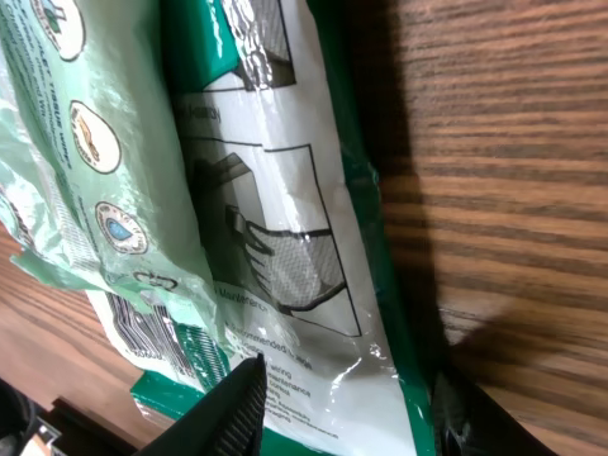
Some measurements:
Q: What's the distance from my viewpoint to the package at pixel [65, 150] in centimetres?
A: The package at pixel [65, 150] sits about 8.9 cm away.
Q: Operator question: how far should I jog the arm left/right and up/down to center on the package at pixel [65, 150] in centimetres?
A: Adjust 6.2 cm left and 4.9 cm up.
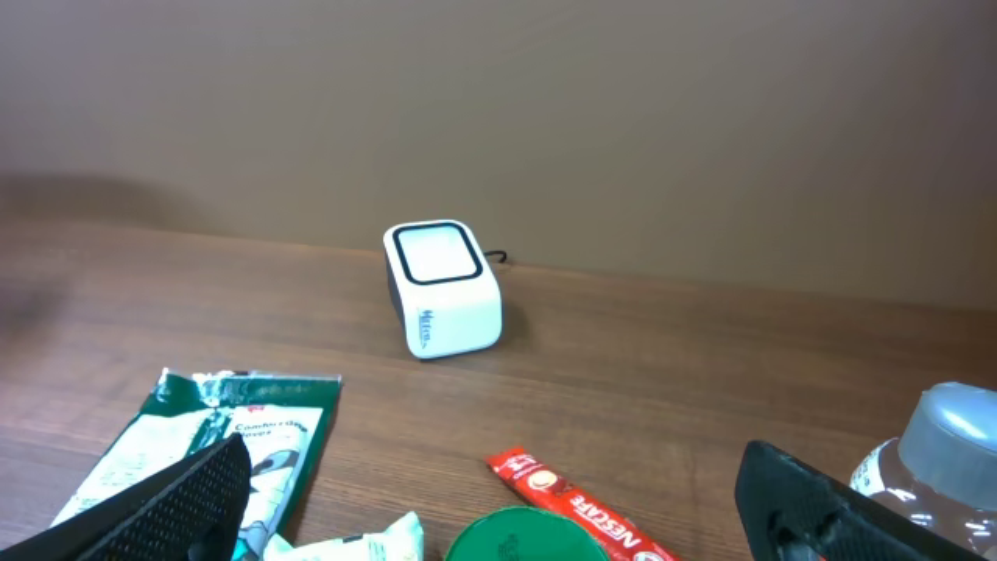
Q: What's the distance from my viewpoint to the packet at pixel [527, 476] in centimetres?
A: The packet at pixel [527, 476] sits about 31.6 cm away.
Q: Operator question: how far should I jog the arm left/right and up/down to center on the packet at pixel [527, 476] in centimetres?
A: Adjust 2.0 cm right and 17.2 cm down.
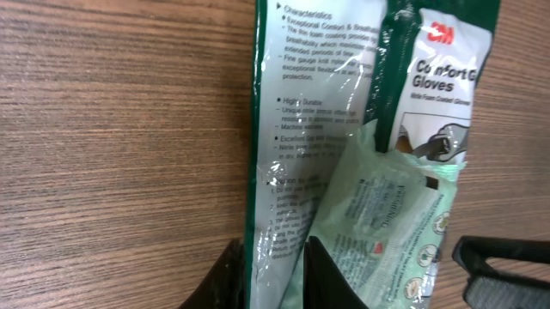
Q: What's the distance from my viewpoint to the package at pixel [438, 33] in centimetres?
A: The package at pixel [438, 33] sits about 12.6 cm away.
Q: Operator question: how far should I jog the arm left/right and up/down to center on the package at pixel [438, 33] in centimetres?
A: Adjust 7.5 cm right and 6.7 cm up.
